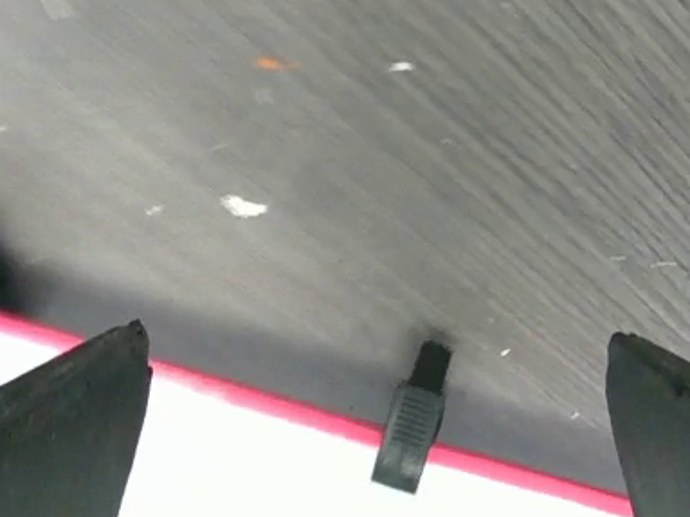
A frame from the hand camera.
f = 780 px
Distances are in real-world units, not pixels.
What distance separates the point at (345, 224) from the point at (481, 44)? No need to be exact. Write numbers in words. Six centimetres.
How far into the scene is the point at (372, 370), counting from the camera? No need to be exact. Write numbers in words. Twenty-four centimetres.
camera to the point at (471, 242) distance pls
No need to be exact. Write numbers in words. Nineteen centimetres.
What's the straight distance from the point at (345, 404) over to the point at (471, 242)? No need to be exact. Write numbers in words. Nine centimetres.
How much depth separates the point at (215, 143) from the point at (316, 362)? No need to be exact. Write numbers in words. Six centimetres.
